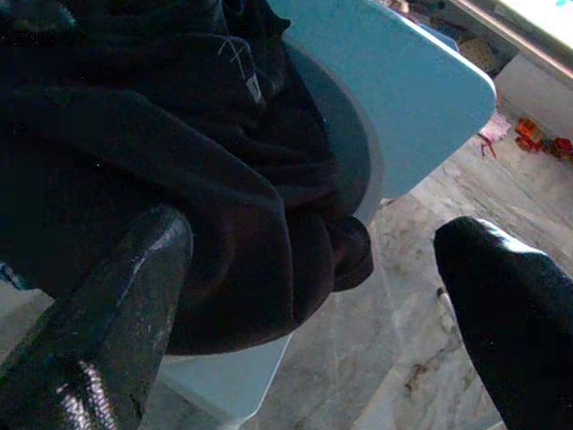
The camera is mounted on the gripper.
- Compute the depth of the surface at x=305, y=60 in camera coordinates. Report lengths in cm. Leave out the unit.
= 39.2
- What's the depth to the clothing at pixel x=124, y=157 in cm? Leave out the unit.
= 14.5
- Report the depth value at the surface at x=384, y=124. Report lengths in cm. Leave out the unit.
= 43.9
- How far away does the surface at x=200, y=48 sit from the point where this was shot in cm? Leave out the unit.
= 20.5
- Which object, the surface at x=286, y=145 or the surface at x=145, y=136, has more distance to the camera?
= surface at x=286, y=145
